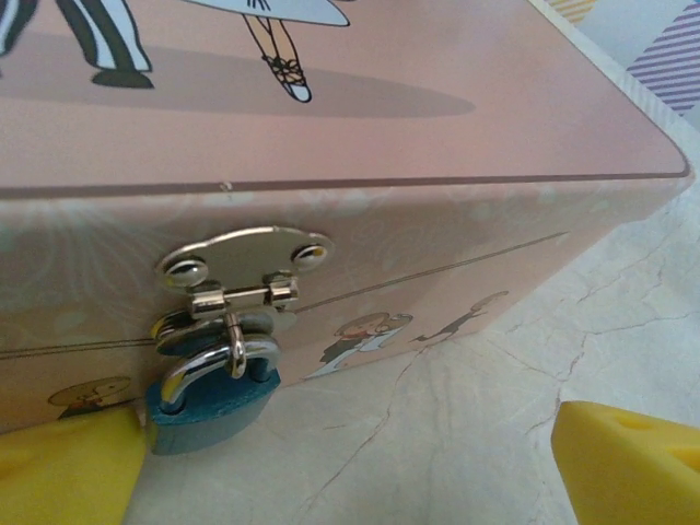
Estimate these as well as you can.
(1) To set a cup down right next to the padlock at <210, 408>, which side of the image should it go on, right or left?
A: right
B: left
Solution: B
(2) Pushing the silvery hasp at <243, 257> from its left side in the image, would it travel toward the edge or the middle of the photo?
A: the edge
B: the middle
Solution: B
